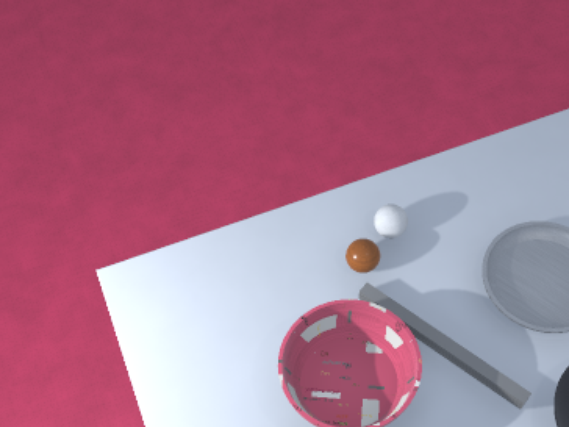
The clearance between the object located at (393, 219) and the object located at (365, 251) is 2cm.
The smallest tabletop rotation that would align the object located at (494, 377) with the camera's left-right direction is 40°.
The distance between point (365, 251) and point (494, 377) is 20cm.
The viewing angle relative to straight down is 34°.
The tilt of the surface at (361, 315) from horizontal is 74°.
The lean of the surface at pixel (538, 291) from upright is 90°.
